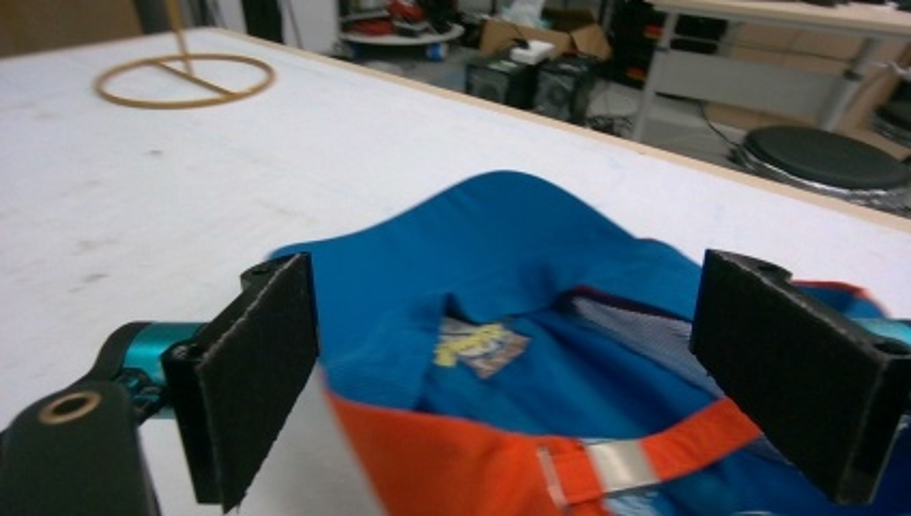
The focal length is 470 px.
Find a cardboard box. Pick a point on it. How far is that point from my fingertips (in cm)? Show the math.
Where the fingertips would meet: pixel (492, 284), depth ≈ 11.2 cm
Cardboard box: pixel (574, 33), depth ≈ 239.9 cm
Forward = object depth − fingertip depth = 239.9 − 11.2 = 228.7 cm
Right of the fingertips ≈ 60.7 cm
Down from the fingertips ≈ -116.1 cm
Distance = √(forward² + right² + down²) = √(228.7² + 60.7² + (-116.1)²) = 263.6 cm
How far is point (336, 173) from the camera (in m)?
0.332
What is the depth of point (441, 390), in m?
0.188
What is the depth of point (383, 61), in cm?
278.4
